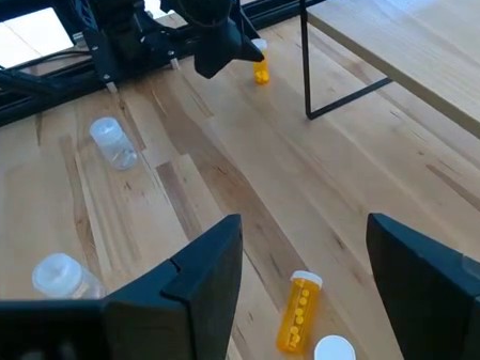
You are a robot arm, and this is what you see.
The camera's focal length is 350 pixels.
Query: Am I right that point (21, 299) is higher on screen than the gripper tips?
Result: no
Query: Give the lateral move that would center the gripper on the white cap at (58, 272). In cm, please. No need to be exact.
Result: left: 19
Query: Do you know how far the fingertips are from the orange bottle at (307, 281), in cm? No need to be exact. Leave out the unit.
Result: 20
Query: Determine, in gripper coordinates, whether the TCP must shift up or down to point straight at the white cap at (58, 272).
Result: down
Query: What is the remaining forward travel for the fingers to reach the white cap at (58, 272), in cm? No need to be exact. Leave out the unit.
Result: 14
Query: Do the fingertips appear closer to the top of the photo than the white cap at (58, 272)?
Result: yes
